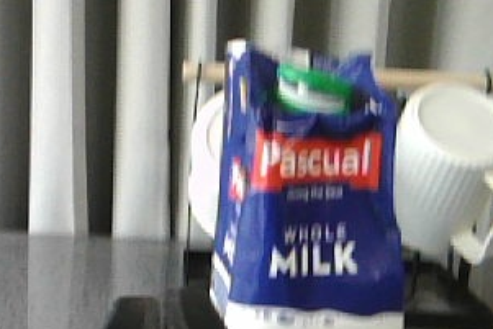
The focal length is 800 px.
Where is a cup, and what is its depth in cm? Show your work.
Pixel: (457, 136)
Edge pixels: (461, 85), (461, 254)
Apparent size = 254 - 85 = 169 px
True size ≈ 12.1 cm
Distance = focal length * true size / apparent size = 800 * 12.1 / 169 = 57.3 cm
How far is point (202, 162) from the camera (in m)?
0.540
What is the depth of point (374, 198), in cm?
30.7
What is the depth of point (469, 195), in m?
0.550
